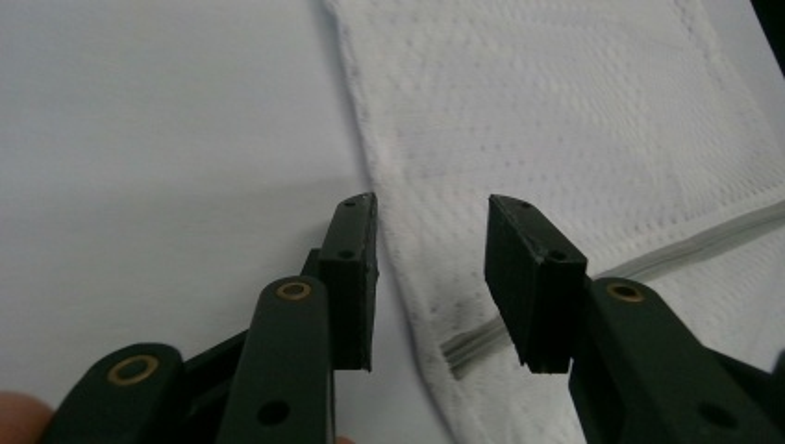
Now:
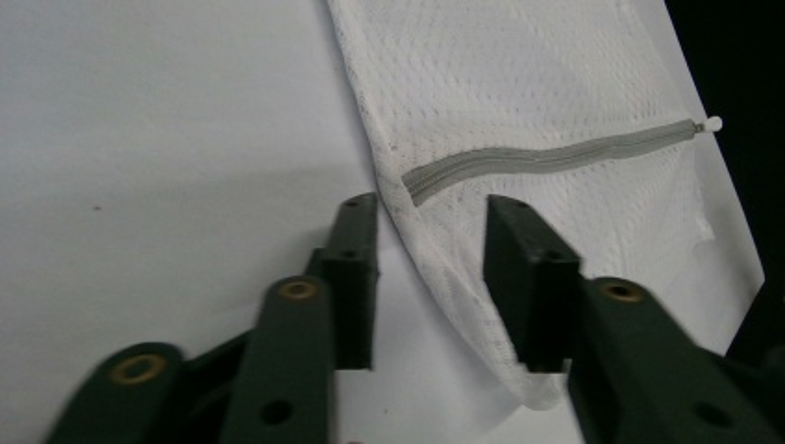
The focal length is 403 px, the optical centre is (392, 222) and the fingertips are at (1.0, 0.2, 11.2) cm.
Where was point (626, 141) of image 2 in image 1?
[714, 236]
